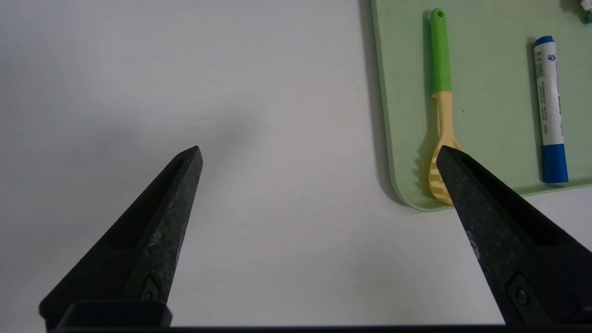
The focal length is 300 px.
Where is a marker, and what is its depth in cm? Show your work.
Location: (545, 49)
Endpoints: (544, 36), (555, 182)
Size in pixels = sqrt((555 - 544)**2 + (182 - 36)**2) = 146 px
Physical size ~ 14.3 cm
Distance = focal length * physical size / size in pixels = 300 * 14.3 / 146 = 29.4 cm
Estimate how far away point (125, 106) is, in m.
0.21
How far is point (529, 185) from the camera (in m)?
0.29
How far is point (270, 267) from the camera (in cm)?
23.4
